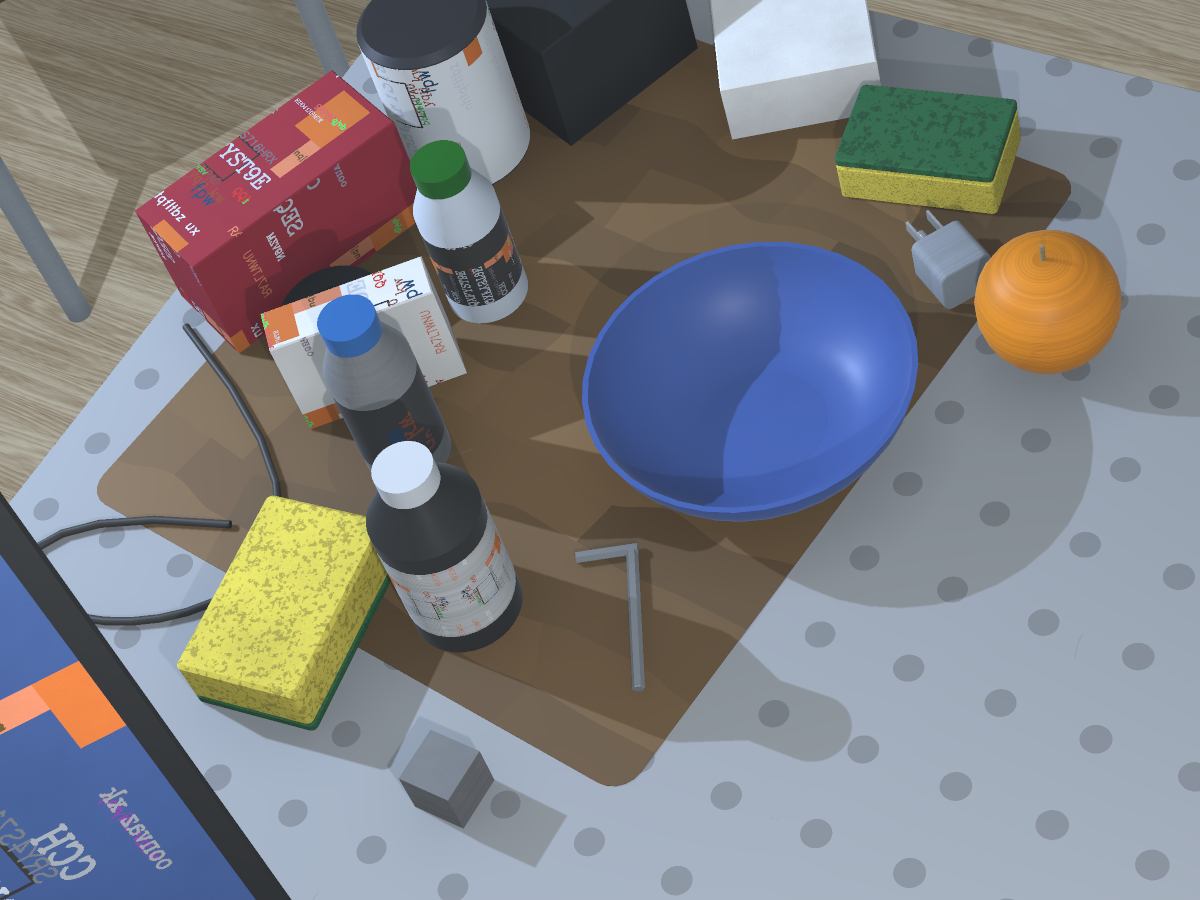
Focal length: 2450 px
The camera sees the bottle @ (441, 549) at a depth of 46 inches.
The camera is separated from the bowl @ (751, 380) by 50 inches.
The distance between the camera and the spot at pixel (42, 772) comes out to 31 inches.
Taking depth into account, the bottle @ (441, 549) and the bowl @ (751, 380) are 8 inches apart.
